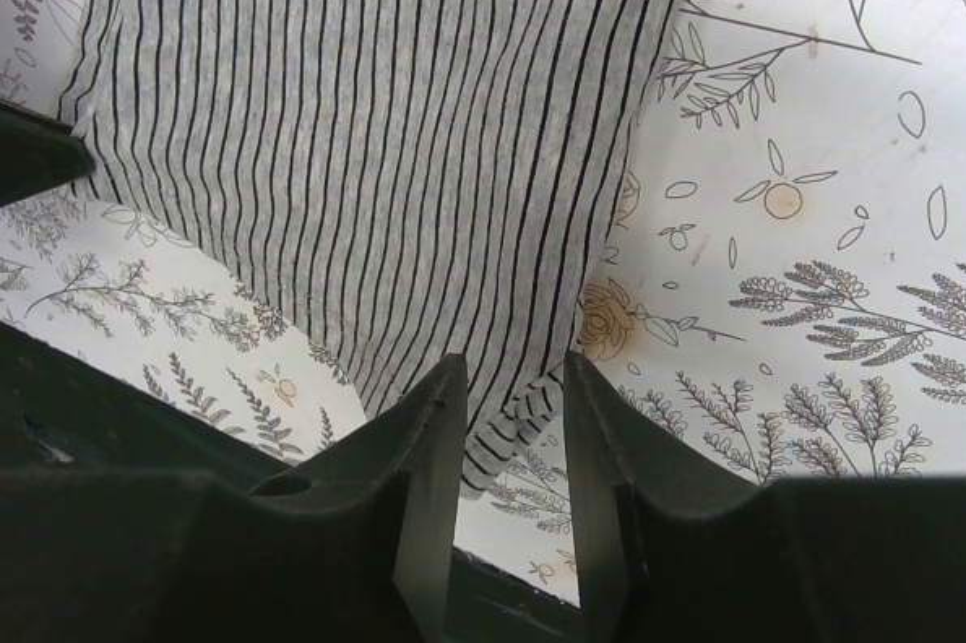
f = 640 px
- Compared with the jaws, is the striped fabric at (374, 93) on the left or the right? Return JSON.
- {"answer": "left"}
- How much more forward travel do the fingers need to be level with the striped fabric at (374, 93)? Use inches. Return JSON.
- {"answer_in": 3.1}
